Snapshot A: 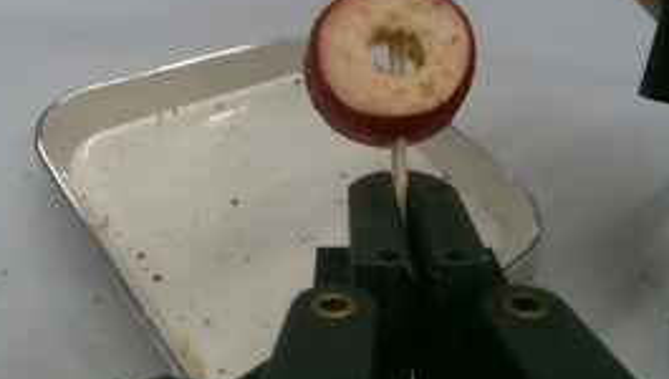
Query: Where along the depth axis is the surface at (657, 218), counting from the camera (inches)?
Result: 10.0
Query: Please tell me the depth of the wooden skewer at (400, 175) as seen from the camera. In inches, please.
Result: 3.9
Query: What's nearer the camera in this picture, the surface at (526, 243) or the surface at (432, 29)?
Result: surface at (432, 29)
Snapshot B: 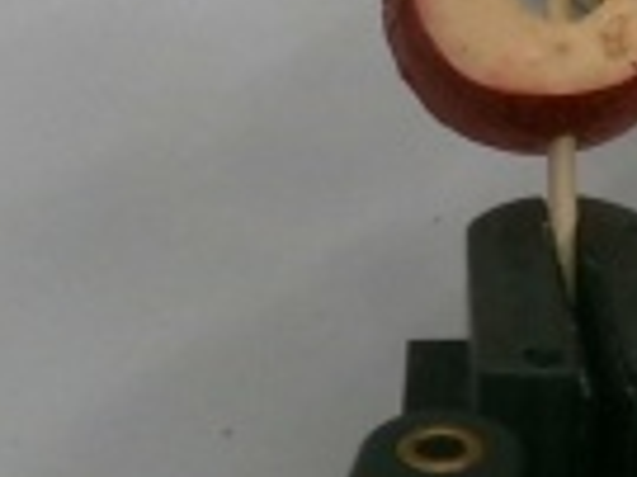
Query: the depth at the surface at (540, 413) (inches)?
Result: 3.0
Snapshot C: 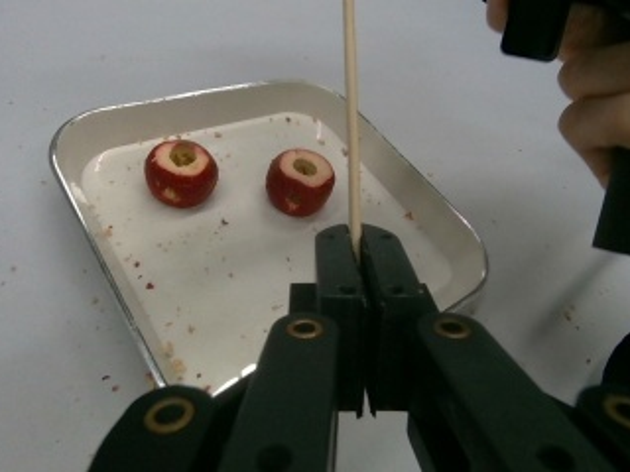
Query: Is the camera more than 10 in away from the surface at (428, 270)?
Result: no
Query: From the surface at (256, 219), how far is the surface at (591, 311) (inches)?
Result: 6.9
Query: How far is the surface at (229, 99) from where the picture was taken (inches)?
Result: 8.6
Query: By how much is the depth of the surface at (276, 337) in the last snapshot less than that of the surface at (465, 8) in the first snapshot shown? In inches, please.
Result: 12.0
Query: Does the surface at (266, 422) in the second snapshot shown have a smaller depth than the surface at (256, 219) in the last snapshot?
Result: yes
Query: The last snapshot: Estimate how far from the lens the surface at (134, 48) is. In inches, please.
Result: 9.7
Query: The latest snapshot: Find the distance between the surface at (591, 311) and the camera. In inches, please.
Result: 8.5
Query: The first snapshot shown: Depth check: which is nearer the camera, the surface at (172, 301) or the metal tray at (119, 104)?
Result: surface at (172, 301)
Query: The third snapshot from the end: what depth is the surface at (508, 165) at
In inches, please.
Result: 10.3
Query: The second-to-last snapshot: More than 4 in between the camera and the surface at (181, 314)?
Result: yes
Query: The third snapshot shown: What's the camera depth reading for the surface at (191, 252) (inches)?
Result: 6.7
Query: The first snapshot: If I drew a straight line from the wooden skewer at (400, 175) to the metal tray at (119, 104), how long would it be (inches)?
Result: 6.3
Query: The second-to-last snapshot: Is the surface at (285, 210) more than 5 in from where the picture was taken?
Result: yes
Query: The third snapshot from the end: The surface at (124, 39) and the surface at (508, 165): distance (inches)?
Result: 7.7
